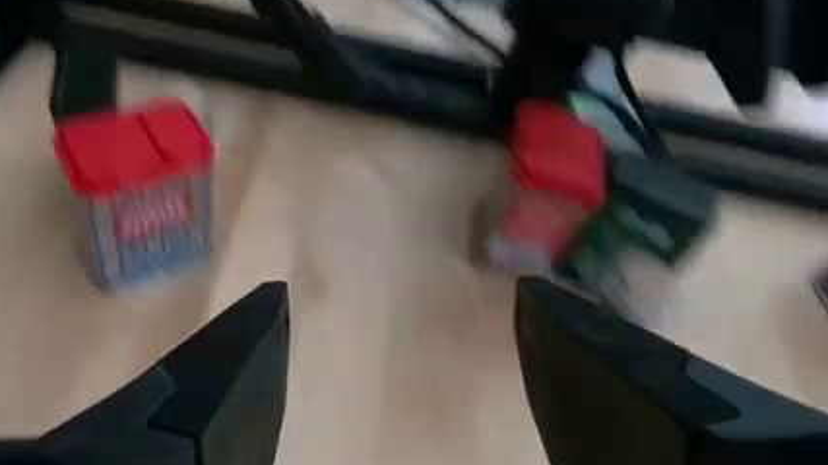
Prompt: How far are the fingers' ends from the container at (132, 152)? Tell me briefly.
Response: Something like 0.204 meters.

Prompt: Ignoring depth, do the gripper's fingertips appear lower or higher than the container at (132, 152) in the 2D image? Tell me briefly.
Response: The gripper's fingertips are lower in the 2D image.

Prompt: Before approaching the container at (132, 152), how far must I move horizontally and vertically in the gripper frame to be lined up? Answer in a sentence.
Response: It's 0.103 meters to the left and 0.023 meters down in the gripper's frame.

